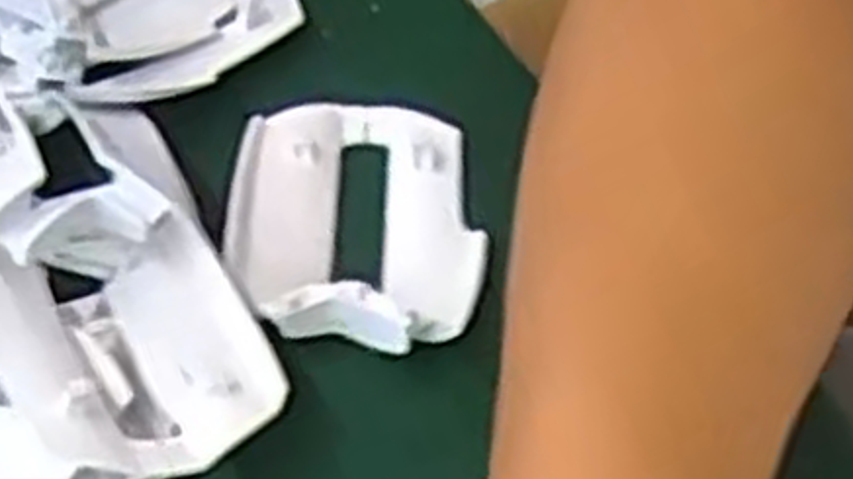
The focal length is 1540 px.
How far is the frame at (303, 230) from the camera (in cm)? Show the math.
Edges: (224, 240), (488, 240)
Actual size ~ 6.5 cm
Size in pixels = 488 - 224 = 264 px
Depth = focal length * actual size / size in pixels = 1540 * 6.5 / 264 = 37.9 cm
